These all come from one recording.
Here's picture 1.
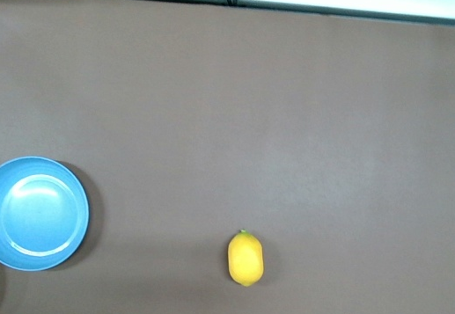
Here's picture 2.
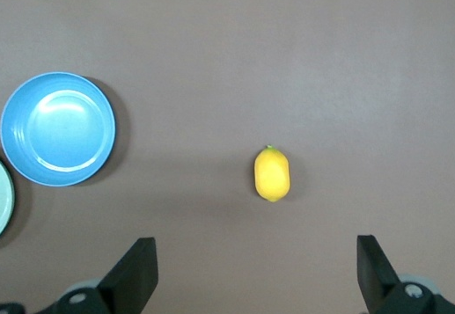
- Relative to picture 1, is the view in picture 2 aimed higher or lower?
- Lower
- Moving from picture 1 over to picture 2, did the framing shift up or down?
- Down
